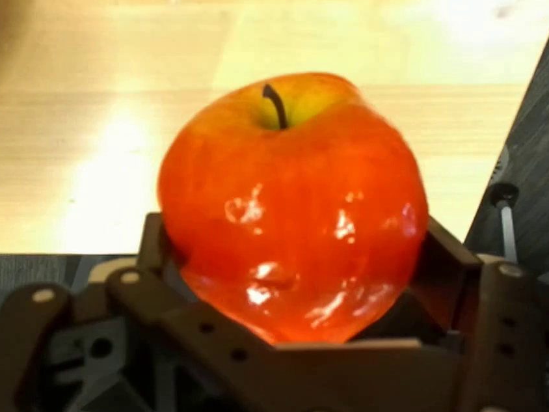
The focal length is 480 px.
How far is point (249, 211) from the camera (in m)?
0.123
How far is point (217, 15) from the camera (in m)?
0.244
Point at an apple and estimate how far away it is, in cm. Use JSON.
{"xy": [291, 220], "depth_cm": 12.1}
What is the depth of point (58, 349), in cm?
9.1
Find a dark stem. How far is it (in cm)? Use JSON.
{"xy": [280, 109], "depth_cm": 14.9}
